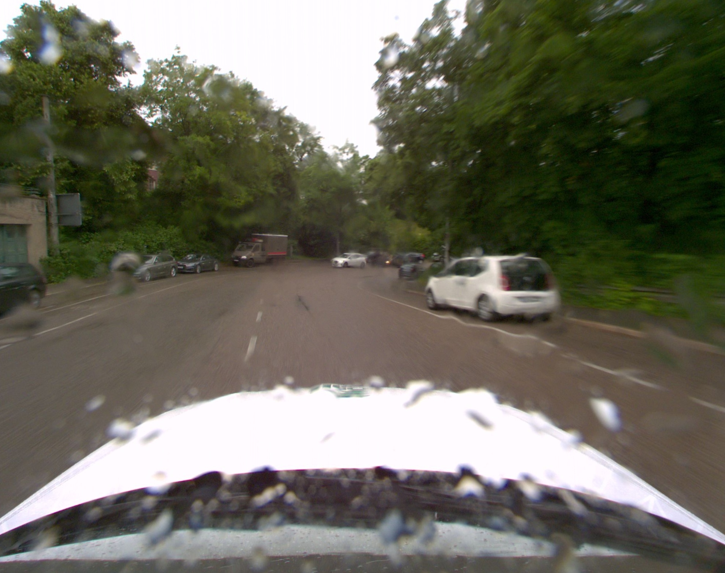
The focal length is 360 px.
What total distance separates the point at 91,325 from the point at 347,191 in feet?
114

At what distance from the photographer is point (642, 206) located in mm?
12247

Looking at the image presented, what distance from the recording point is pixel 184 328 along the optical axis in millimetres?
7437

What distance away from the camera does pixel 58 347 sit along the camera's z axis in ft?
19.8

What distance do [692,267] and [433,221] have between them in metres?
14.8

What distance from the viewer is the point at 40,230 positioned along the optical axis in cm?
1608

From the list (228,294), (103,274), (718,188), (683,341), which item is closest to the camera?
(683,341)

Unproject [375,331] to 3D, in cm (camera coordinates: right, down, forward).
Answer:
(21, 84, 696)

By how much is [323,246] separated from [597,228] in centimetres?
4053

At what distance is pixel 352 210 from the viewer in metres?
44.1

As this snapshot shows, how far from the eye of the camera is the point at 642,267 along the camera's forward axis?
397 inches

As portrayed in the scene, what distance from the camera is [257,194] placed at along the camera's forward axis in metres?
31.5

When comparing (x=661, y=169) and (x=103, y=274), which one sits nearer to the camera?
(x=661, y=169)

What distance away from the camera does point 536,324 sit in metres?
7.69

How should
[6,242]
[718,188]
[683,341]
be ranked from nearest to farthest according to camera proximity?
[683,341] < [718,188] < [6,242]

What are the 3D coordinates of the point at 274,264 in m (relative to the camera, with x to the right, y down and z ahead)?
(-8.85, -2.23, 34.49)

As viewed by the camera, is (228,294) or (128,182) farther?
(128,182)

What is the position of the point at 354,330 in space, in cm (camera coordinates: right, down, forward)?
(-19, 84, 713)

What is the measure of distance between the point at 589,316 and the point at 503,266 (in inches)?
79.1

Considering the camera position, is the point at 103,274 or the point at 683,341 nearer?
the point at 683,341

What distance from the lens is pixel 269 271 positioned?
27055 mm

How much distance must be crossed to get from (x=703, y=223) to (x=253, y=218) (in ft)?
94.8

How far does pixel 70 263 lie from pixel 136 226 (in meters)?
11.9
